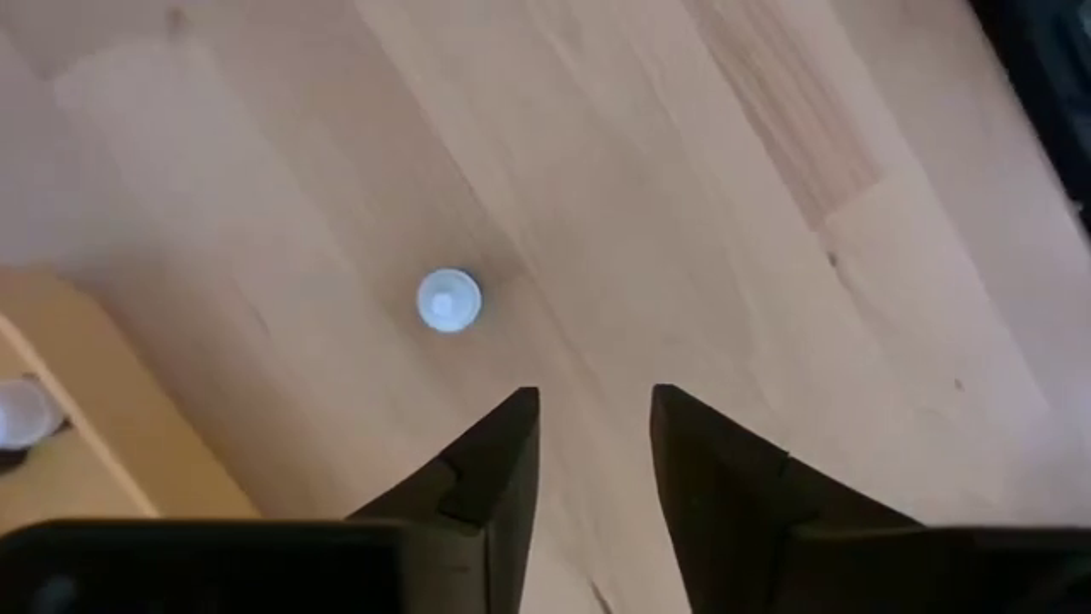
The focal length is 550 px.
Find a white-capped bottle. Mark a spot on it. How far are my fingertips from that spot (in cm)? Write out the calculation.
Where the fingertips would meet: pixel (601, 409), depth: about 11.0 cm
White-capped bottle: pixel (447, 299), depth: about 15.0 cm
Forward = object depth - fingertip depth = 15.0 - 11.0 = 4.0 cm
Right of the fingertips: about -3.8 cm
Down from the fingertips: about -2.3 cm
Straight-line distance = sqrt(forward^2 + right^2 + down^2) = sqrt(4.0^2 + (-3.8)^2 + (-2.3)^2) = 6.0 cm
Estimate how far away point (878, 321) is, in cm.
20.5
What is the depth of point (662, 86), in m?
0.19
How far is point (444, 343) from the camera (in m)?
0.19
